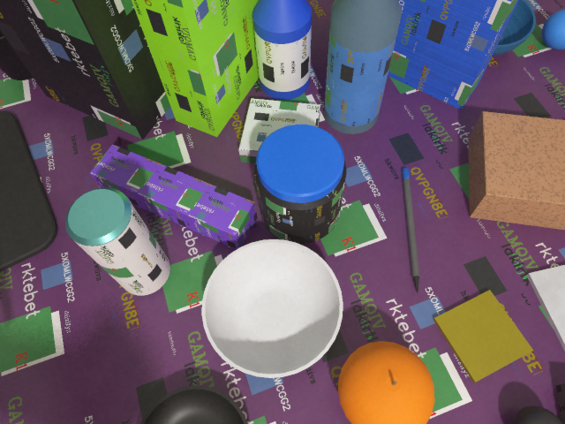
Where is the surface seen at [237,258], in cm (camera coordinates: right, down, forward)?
(-4.3, 4.5, 44.5)

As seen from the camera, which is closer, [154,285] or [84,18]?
[84,18]

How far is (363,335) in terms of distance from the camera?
17.49 inches

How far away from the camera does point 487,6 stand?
17.73 inches

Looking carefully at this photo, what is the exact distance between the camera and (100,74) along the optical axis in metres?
0.480

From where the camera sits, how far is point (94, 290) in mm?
475

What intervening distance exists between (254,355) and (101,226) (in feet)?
0.597

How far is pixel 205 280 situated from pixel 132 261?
9.7cm

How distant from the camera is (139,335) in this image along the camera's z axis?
17.78 inches

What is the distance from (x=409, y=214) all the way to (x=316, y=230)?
0.109 m

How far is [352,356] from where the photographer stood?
0.386 metres

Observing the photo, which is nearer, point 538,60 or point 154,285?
point 154,285

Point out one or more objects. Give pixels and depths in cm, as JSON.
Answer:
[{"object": "jar", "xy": [300, 182], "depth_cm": 40.9}, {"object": "box", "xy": [177, 196], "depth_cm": 47.9}, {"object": "pen", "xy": [410, 228], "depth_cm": 48.8}, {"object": "can", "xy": [117, 240], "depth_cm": 36.2}]

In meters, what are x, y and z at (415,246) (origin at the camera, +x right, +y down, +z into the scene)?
(0.139, 0.036, 0.478)

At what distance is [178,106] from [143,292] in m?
0.224

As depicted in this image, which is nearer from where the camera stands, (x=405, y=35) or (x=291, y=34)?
(x=291, y=34)

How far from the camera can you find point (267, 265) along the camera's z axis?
1.515ft

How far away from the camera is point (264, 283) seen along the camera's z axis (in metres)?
0.466
